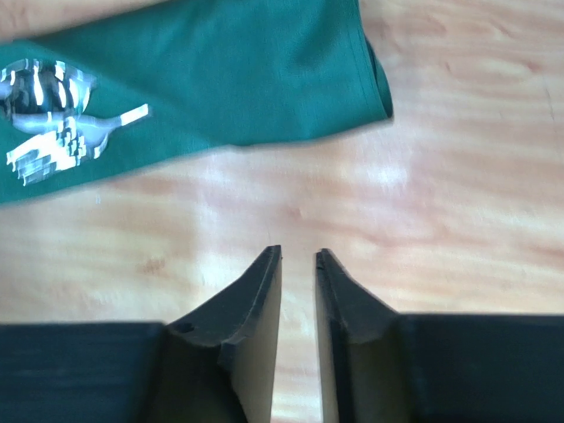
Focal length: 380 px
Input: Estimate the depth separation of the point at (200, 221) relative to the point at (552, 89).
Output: 59 mm farther.
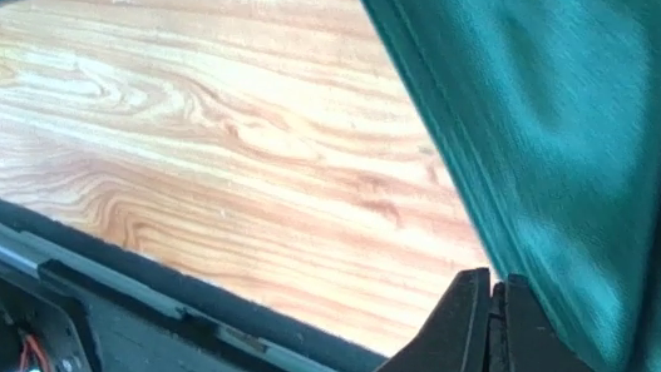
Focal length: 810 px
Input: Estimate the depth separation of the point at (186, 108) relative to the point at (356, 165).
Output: 62 mm farther.
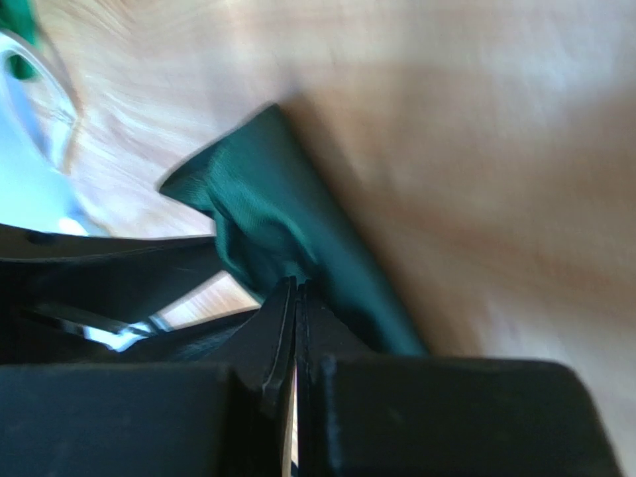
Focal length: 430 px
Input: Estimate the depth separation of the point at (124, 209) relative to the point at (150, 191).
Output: 102 mm farther.
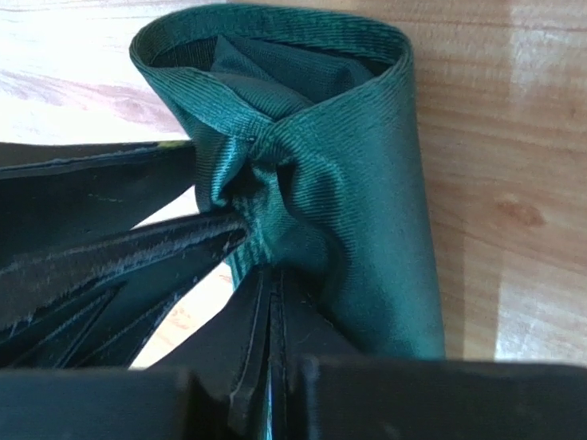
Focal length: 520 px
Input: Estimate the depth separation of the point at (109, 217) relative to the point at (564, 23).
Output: 53 mm farther.
